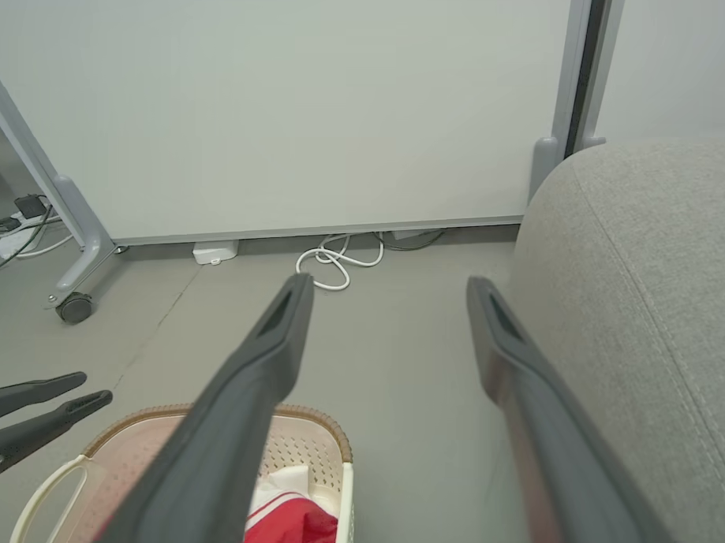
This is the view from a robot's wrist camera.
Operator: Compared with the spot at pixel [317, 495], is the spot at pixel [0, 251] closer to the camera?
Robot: nope
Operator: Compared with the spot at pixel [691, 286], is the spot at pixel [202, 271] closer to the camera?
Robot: nope
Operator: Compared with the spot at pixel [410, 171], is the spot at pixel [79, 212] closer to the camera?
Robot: nope
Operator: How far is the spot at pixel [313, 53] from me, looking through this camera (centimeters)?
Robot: 60 cm
